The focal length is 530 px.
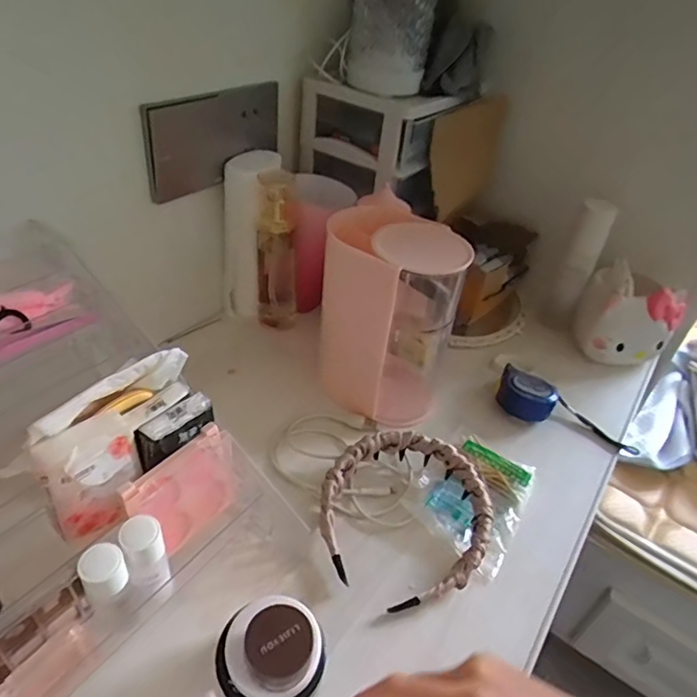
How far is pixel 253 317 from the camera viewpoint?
64.2 centimetres

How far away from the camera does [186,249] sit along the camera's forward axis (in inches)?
23.89

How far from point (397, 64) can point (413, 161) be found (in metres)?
0.099

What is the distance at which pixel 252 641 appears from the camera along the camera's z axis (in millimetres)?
294

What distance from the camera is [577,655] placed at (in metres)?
1.057

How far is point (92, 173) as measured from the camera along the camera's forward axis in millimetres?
618

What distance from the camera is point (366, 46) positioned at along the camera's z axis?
1.830 feet

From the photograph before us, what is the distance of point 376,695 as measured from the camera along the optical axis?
0.277 meters

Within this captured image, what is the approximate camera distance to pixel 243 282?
620 millimetres

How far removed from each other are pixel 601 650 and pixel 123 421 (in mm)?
1066

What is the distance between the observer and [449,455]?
1.512 ft

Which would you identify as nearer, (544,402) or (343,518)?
(343,518)

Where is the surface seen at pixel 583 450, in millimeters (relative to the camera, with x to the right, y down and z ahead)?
(234, 101, 527)

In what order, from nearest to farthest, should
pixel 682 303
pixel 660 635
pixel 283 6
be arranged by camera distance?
pixel 682 303 → pixel 283 6 → pixel 660 635

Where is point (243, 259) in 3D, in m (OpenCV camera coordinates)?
(-0.119, -0.101, 0.601)

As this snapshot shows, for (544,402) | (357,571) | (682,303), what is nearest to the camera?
(357,571)

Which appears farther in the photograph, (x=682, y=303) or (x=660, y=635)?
(x=660, y=635)

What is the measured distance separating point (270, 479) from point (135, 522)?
0.569 ft

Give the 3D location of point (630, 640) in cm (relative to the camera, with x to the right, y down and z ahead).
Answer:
(51.1, 53.0, 96.0)

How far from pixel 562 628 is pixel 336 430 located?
833mm

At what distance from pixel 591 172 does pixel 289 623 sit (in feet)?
1.868

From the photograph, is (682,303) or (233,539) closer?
(233,539)

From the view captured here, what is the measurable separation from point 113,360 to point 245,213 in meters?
0.206
